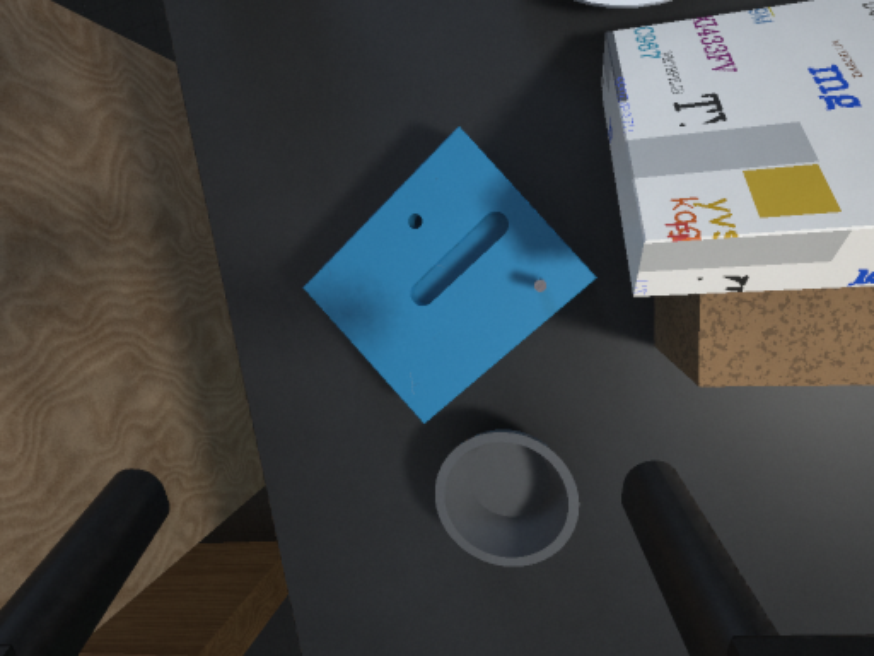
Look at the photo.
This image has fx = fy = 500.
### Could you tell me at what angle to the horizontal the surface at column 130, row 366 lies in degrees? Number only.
90

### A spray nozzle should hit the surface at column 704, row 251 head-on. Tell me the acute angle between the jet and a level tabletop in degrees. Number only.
43

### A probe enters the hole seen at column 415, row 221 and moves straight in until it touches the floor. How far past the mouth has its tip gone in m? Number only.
0.010

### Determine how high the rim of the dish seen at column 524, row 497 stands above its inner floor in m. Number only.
0.021

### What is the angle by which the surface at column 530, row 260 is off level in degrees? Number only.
0

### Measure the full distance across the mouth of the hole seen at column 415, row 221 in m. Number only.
0.006

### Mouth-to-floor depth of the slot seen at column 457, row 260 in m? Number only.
0.008

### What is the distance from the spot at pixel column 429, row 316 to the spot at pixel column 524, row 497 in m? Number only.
0.100

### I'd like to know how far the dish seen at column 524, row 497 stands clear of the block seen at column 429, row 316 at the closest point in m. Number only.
0.017

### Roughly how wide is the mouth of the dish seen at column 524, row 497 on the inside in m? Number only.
0.053

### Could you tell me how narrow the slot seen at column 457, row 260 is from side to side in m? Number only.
0.010

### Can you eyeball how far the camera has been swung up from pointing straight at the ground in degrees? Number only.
15

